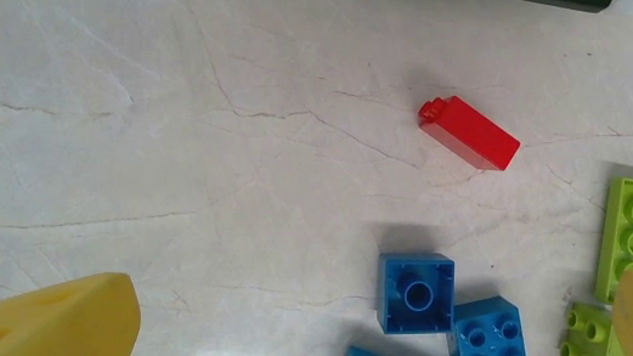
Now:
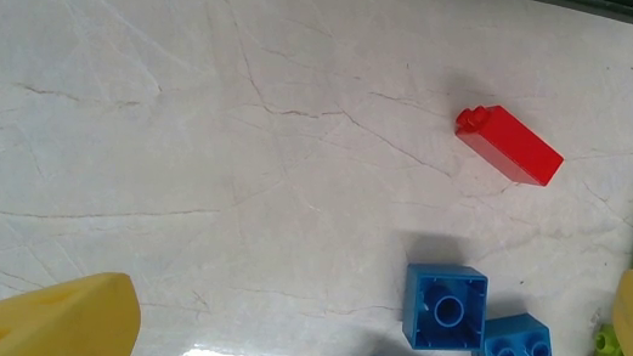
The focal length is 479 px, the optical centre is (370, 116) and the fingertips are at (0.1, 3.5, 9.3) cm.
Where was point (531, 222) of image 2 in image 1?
[499, 208]
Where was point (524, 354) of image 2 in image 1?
[494, 334]
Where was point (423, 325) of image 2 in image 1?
[394, 310]
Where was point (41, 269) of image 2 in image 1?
[25, 277]
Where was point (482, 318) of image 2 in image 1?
[452, 301]
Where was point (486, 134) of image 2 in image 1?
[445, 124]
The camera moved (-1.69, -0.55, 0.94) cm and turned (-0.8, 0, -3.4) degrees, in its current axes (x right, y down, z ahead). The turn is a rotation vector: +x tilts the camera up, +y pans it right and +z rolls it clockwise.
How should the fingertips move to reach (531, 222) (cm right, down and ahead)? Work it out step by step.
In image 1: (499, 208)
Lens distortion: small
Corrected for the turn = (499, 208) rotated by (0.8, 0, 3.4) degrees = (493, 209)
Shift in x = 493 - 531 = -38 px
Pixels from centre = 493 - 370 = 123 px
Depth = (focal length * move right - pixels from centre * move ahead) / shift = (479 * (-1.69) - 123 * 0.94) / (-38) = (-809.51 - 115.62) / (-38) = -925.13 / (-38) = 24.3 cm
Right of the camera = (x - centre x) * depth / focal length = (531 - 370) * 24.3 / 479 = 8.2 cm
Down from the camera = (y - centre y) * depth / focal length = (222 - 116) * 24.3 / 479 = 5.4 cm
From the fingertips = (right, down, depth) - fingertips = (8.2, 5.4, 24.3) - (0.1, 3.5, 9.3) = (8.1, 1.9, 15.0) cm
Would the fingertips close on that exact spot? no
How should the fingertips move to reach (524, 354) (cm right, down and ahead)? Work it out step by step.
In image 1: (494, 334)
Lens distortion: small
Corrected for the turn = (494, 334) rotated by (0.8, 0, 3.4) degrees = (480, 333)
Shift in x = 480 - 524 = -44 px
Pixels from centre = 480 - 370 = 110 px
Depth = (focal length * move right - pixels from centre * move ahead) / shift = (479 * (-1.69) - 110 * 0.94) / (-44) = (-809.51 - 103.4) / (-44) = -912.91 / (-44) = 20.7 cm
Right of the camera = (x - centre x) * depth / focal length = (524 - 370) * 20.7 / 479 = 6.7 cm
Down from the camera = (y - centre y) * depth / focal length = (354 - 116) * 20.7 / 479 = 10.3 cm
From the fingertips = (right, down, depth) - fingertips = (6.7, 10.3, 20.7) - (0.1, 3.5, 9.3) = (6.6, 6.8, 11.4) cm
Would the fingertips close on that exact spot? no
